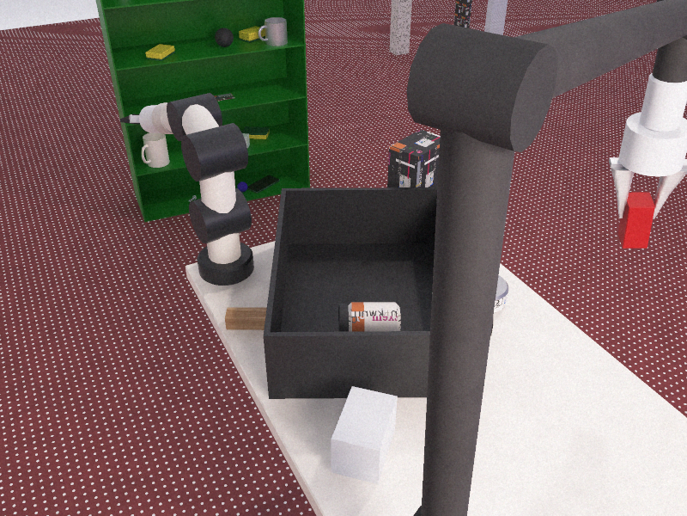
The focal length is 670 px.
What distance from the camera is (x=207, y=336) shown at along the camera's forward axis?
2075mm

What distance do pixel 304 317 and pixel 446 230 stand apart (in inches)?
29.18

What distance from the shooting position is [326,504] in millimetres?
826

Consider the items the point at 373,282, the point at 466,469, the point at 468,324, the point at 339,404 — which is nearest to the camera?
the point at 468,324

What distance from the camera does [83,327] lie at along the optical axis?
211.0 centimetres

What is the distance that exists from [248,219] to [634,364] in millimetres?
1371

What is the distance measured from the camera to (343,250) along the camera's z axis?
1.266 meters

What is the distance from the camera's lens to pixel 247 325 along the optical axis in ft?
3.550

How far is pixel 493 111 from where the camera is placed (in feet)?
1.040

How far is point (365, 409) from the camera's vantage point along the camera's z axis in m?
0.862

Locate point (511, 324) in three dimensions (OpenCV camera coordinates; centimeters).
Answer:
(27.5, 10.9, 109.9)

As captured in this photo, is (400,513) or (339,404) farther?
(339,404)

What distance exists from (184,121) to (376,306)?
0.502 metres

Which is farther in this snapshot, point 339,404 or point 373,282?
point 373,282

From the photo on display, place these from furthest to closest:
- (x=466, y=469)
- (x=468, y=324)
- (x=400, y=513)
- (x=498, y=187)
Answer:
(x=400, y=513)
(x=466, y=469)
(x=468, y=324)
(x=498, y=187)

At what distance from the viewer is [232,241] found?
1159 mm

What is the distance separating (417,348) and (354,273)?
1.046ft

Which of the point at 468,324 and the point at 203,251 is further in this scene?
the point at 203,251

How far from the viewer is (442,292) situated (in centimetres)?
41.6

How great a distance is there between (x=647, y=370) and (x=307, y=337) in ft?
4.694

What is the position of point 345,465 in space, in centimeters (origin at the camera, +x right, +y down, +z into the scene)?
(0.3, 26.1, 84.6)

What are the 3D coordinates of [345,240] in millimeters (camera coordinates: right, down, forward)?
(4, -34, 1281)

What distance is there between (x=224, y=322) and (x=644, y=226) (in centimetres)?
64.7
